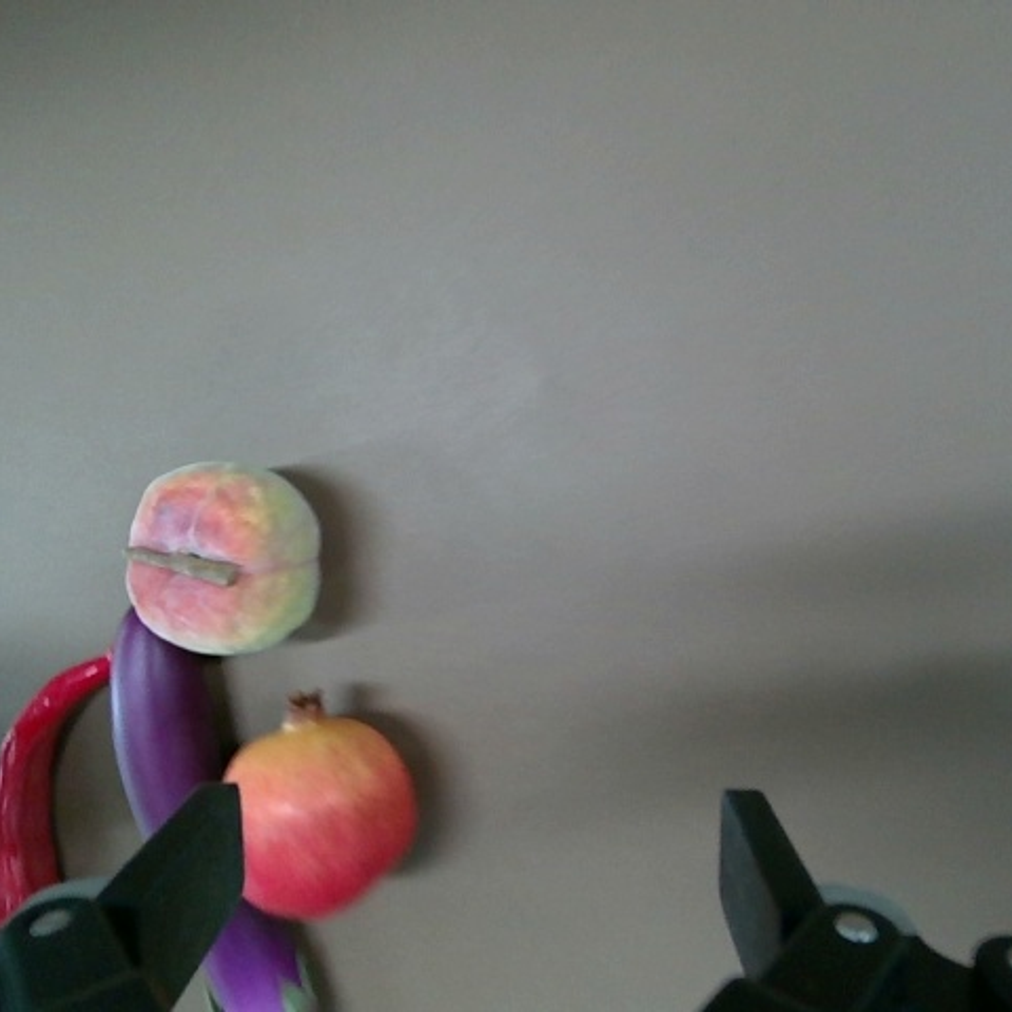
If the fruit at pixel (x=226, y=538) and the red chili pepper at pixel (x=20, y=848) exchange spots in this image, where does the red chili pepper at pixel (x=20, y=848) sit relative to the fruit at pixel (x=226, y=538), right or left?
right

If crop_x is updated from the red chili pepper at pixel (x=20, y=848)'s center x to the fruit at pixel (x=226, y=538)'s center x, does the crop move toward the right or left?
right

